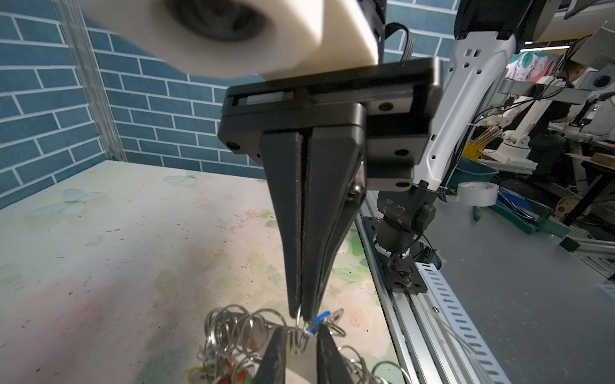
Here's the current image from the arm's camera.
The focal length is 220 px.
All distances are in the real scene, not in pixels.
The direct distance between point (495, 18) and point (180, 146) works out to 721 millimeters.
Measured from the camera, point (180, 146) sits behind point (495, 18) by 407 millimeters.
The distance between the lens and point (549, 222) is 566 millimeters.
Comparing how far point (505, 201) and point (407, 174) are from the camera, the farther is point (505, 201).
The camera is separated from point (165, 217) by 448 millimeters.
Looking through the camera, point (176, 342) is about 262 millimeters away.
